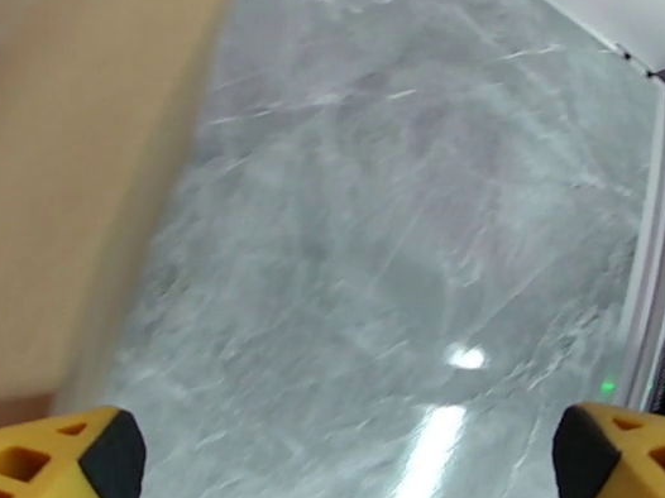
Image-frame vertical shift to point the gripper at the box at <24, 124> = up
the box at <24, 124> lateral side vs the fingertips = left
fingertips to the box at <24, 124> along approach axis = 0.027 meters
